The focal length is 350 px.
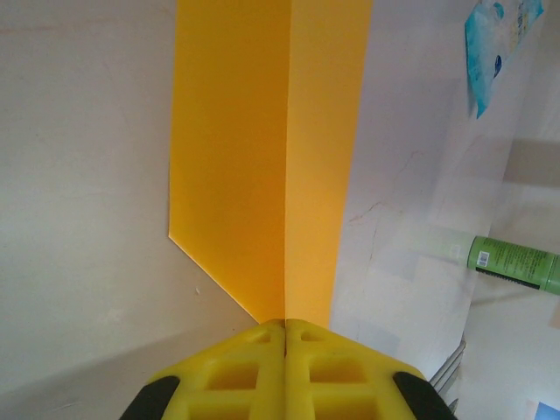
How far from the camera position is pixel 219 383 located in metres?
0.071

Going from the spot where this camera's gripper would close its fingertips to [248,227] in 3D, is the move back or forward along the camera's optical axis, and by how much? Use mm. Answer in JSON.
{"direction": "forward", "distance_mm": 27}

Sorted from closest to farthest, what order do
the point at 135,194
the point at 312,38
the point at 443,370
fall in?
the point at 135,194 → the point at 312,38 → the point at 443,370

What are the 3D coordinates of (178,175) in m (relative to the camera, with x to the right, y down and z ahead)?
(-0.029, -0.010, 0.099)

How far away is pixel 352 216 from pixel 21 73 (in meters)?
0.152

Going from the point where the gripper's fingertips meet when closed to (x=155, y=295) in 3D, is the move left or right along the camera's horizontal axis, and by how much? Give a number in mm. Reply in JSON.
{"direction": "left", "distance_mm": 39}

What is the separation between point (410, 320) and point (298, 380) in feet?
0.967

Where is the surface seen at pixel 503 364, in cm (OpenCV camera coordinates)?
(39.9, 27.7, 61.0)

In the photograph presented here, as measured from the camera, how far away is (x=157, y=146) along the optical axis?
9.4 centimetres

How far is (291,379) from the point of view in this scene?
0.205 ft

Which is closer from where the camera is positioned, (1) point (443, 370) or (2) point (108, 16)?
(2) point (108, 16)

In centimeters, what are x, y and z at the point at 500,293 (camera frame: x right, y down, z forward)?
(39.5, 15.1, 61.3)

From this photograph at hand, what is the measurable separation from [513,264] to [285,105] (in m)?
0.445

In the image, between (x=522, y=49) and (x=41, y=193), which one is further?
(x=522, y=49)

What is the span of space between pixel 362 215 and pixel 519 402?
0.638 m

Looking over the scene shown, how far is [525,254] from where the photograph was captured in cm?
43.4

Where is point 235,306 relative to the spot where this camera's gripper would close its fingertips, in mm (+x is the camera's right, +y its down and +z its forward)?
(-19, 2, 38)

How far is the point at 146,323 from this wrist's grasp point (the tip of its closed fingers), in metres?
0.043

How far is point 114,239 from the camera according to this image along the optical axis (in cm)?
9.0

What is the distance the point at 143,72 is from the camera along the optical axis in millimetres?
86

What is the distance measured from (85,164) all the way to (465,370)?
76.2 centimetres

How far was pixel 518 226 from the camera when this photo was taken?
0.597 metres

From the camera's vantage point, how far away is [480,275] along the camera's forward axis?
633 mm

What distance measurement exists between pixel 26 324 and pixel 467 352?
74.4 cm

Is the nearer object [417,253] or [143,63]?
[143,63]

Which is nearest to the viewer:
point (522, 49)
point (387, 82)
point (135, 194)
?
point (135, 194)

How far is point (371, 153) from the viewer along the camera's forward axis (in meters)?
0.188
